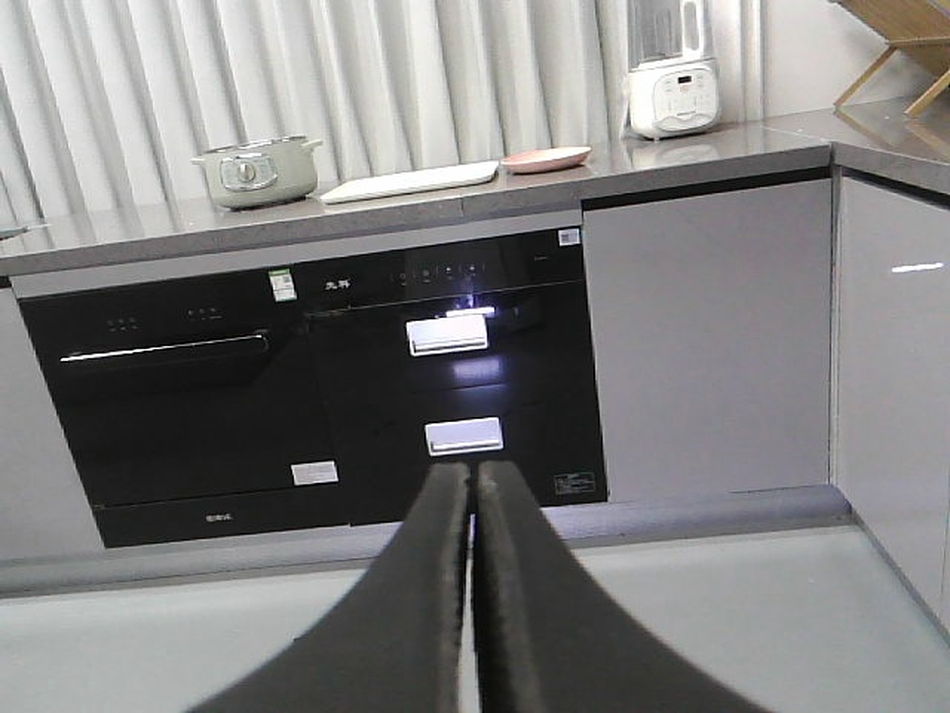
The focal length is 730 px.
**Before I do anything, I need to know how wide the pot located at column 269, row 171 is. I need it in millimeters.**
Roughly 146mm

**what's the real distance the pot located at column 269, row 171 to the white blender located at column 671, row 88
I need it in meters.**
Roughly 0.938m

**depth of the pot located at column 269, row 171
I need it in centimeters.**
Roughly 162.1cm

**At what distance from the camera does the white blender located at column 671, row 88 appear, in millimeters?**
Roughly 1716mm

